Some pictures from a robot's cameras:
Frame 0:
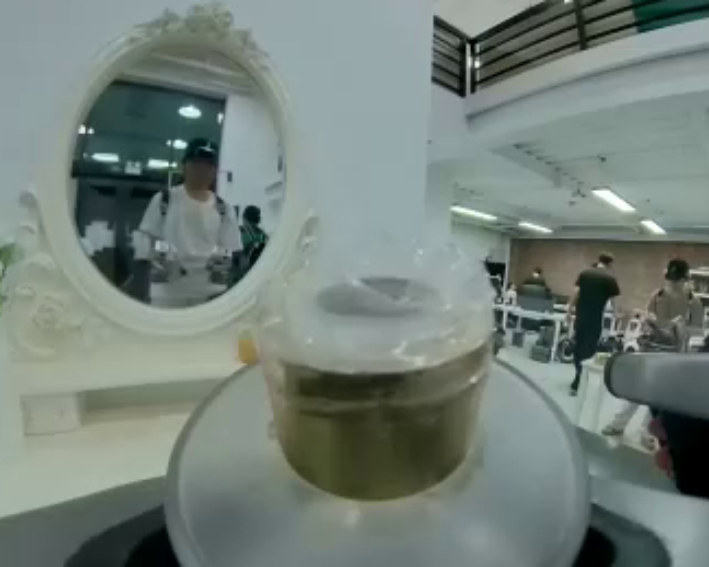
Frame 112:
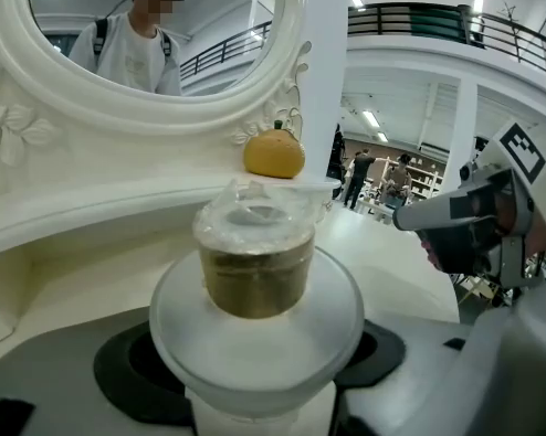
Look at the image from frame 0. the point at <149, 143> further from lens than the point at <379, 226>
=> No
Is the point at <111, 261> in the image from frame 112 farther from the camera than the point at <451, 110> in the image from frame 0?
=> No
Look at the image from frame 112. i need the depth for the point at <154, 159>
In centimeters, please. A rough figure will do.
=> 17 cm
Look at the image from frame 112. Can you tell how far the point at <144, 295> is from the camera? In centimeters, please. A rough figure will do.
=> 12 cm
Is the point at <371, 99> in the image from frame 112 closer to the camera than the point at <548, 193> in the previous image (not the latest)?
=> Yes
